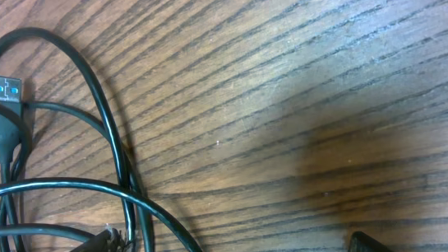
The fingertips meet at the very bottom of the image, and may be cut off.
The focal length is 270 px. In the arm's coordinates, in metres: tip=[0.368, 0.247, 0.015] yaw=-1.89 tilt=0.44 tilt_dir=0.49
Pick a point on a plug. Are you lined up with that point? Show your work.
Plug: pixel (6, 92)
Spot straight below the gripper: (256, 220)
Gap right in the image ≈ -0.147 m
Gap up in the image ≈ 0.057 m
Image right, in the arm's axes = (cos(yaw), sin(yaw)) = (cos(-1.89), sin(-1.89)) = (-0.314, -0.949)
Image up, in the arm's axes = (-sin(yaw), cos(yaw)) = (0.949, -0.314)
Move = gap right * image right + gap up * image up = -0.147 * (-0.314, -0.949) + 0.057 * (0.949, -0.314) = (0.100, 0.122) m
New position = tip + move = (0.368, 0.247) + (0.100, 0.122) = (0.468, 0.369) m
Distance to move = sqrt(0.100^2 + 0.122^2) = 0.158 m
Lined up (within 0.02 m)? 0.158 >= 0.02, so no
